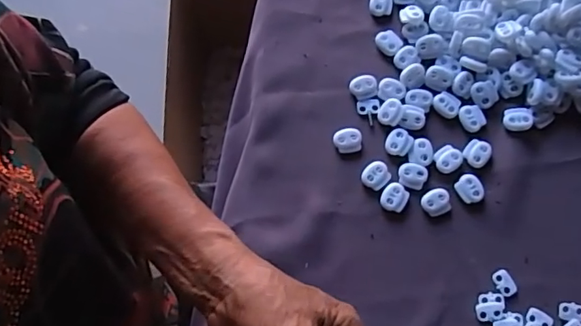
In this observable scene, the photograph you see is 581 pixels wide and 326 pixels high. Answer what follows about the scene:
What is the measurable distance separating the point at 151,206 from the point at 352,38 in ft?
0.738

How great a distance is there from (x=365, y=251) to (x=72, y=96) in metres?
0.232

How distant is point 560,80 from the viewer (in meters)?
0.406

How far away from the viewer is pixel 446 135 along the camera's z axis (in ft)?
1.340

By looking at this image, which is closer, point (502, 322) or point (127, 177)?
point (127, 177)

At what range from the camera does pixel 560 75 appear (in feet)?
1.345

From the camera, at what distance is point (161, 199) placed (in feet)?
1.050

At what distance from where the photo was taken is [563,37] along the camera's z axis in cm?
41.0

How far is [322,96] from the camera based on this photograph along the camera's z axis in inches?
16.64

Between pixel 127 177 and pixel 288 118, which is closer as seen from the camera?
pixel 127 177

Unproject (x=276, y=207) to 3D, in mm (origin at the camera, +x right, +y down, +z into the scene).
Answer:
(-11, 34, 394)

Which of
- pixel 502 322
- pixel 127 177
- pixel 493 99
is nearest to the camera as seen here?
pixel 127 177

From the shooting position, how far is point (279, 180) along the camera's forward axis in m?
0.402

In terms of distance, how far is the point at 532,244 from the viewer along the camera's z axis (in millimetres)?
390

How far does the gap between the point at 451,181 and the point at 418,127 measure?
5.0 cm

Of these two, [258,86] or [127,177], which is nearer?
[127,177]

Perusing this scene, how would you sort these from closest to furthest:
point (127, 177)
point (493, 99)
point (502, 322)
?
point (127, 177) → point (502, 322) → point (493, 99)

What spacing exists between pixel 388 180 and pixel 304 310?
0.152 m

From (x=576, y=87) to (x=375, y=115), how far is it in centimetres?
15.9

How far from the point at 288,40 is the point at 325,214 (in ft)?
0.495

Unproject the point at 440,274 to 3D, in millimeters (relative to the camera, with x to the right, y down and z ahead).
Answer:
(112, 83, 382)

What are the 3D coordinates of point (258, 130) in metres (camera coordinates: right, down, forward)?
(-0.026, -0.026, 0.413)

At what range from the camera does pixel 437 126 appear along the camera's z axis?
412 mm
